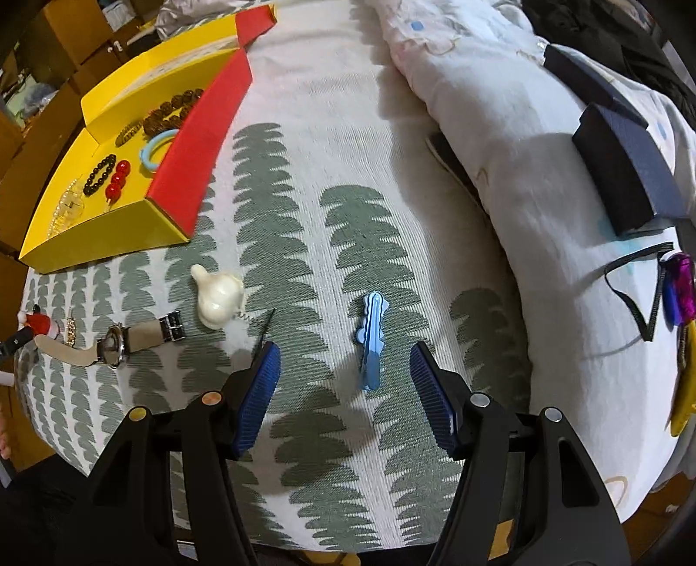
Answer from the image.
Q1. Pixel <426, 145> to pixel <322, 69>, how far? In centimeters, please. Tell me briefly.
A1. Just about 17.1cm.

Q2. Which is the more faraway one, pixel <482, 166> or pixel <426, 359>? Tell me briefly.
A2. That's pixel <482, 166>.

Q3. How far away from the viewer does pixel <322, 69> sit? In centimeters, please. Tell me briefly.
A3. I'd estimate 25.4cm.

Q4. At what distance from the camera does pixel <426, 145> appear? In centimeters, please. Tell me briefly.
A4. Estimated at 21.6cm.

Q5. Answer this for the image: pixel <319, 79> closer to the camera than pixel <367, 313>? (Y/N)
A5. N

